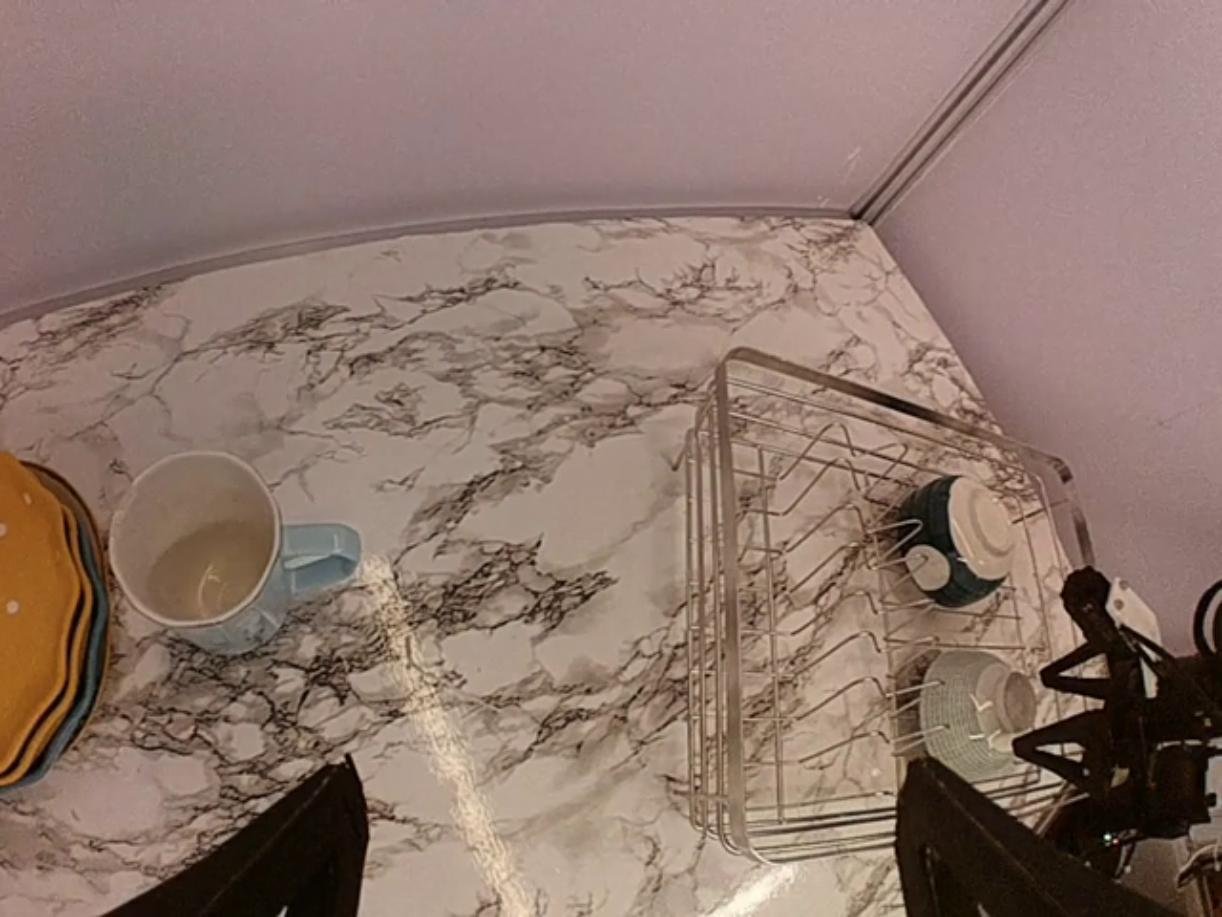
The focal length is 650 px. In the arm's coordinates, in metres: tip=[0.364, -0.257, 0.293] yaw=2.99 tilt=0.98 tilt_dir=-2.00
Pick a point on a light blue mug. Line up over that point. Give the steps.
Light blue mug: pixel (205, 558)
Where the gripper would land: (440, 791)
Offset right in the picture ≈ -0.155 m
Offset up in the picture ≈ 0.114 m
Picture right, in the arm's axes = (cos(yaw), sin(yaw)) = (cos(2.99), sin(2.99)) = (-0.989, 0.151)
Picture up, in the arm's axes = (-sin(yaw), cos(yaw)) = (-0.151, -0.989)
Move = offset right × picture right + offset up × picture up = -0.155 × (-0.989, 0.151) + 0.114 × (-0.151, -0.989) = (0.136, -0.136) m
Target = tip + move = (0.364, -0.257) + (0.136, -0.136) = (0.500, -0.393) m
Distance to move = √(0.136² + (-0.136)²) = 0.192 m
Lined up before moving (within 0.02 m)? 0.192 ≥ 0.02, so no
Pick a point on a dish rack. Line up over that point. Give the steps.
Dish rack: pixel (812, 629)
Where the gripper would land: (440, 791)
Offset right in the picture ≈ 0.265 m
Offset up in the picture ≈ 0.118 m
Picture right, in the arm's axes = (cos(yaw), sin(yaw)) = (cos(2.99), sin(2.99)) = (-0.989, 0.151)
Picture up, in the arm's axes = (-sin(yaw), cos(yaw)) = (-0.151, -0.989)
Move = offset right × picture right + offset up × picture up = 0.265 × (-0.989, 0.151) + 0.118 × (-0.151, -0.989) = (-0.280, -0.077) m
Target = tip + move = (0.364, -0.257) + (-0.280, -0.077) = (0.084, -0.334) m
Distance to move = √((-0.280)² + (-0.077)²) = 0.290 m
Lined up before moving (within 0.02 m)? 0.290 ≥ 0.02, so no
